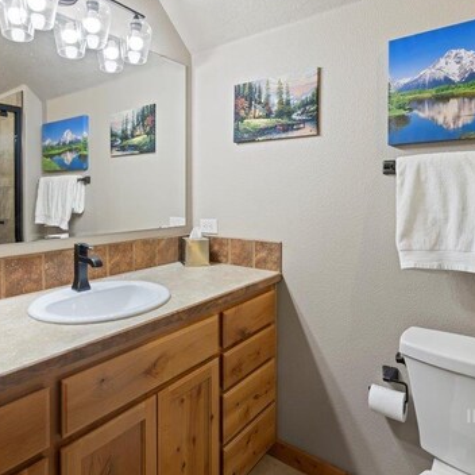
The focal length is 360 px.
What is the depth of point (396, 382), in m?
1.413
